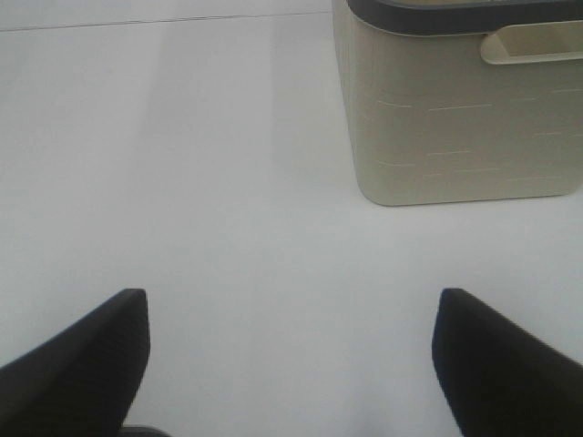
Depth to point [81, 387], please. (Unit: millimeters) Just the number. 84
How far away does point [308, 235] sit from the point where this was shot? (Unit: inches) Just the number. 16.0
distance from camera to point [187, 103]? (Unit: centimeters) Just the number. 52.8
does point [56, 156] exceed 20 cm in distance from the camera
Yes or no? Yes
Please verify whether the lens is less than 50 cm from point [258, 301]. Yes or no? Yes
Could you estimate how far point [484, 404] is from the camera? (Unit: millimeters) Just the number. 96
